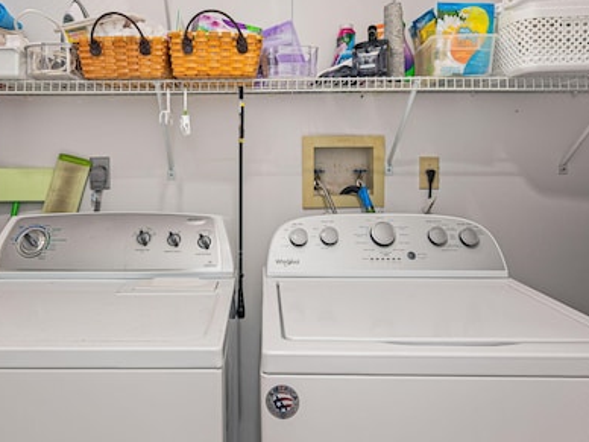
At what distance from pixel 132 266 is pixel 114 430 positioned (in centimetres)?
66

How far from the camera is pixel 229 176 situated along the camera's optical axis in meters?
1.95

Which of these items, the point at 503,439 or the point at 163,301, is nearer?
the point at 503,439

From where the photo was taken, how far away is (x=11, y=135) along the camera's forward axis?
1862mm

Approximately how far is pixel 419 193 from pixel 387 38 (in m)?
0.59

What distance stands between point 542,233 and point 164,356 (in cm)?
157

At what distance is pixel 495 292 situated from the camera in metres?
1.54

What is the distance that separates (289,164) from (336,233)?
39cm

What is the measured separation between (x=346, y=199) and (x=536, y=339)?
935 mm

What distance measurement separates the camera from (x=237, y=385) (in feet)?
6.40

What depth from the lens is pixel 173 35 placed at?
1.50m

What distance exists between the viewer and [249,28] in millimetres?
1617

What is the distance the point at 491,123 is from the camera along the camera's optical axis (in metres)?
2.02

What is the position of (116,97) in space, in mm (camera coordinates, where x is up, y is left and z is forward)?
(446, 648, 1881)

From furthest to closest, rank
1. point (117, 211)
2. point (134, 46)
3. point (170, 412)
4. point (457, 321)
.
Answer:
point (117, 211), point (134, 46), point (457, 321), point (170, 412)

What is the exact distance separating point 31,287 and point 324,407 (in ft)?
3.10

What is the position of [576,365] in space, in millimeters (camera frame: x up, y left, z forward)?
(-265, -519, 1073)

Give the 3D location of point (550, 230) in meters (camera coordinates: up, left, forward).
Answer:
(-0.03, -0.93, 2.07)

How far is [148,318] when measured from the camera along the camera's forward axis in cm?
121

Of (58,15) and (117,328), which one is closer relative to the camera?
(117,328)

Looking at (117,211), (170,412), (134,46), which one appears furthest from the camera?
(117,211)

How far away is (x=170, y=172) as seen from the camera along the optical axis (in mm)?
1919

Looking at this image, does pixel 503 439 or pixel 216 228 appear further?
pixel 216 228
